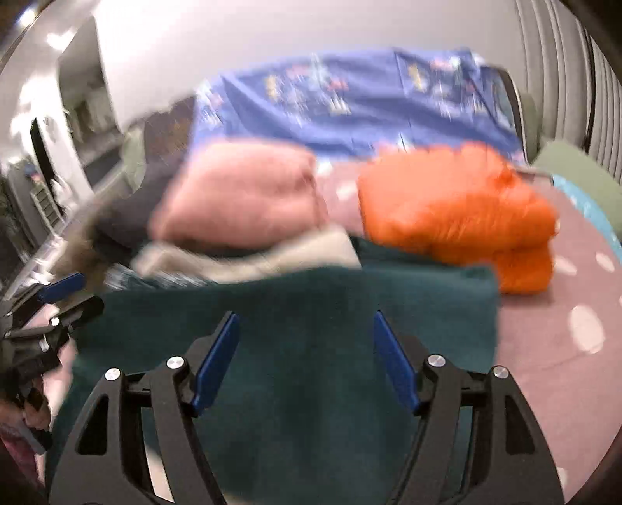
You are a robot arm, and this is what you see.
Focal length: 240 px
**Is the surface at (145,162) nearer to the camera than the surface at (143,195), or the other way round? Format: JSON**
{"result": "surface at (143,195)"}

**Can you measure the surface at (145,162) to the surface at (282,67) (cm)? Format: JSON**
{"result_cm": 93.2}

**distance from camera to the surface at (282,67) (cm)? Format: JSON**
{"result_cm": 79.1}

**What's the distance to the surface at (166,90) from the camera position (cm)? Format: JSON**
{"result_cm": 99.6}

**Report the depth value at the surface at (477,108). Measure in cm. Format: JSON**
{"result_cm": 62.4}

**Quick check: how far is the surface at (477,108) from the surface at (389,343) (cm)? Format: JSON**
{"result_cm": 101.8}

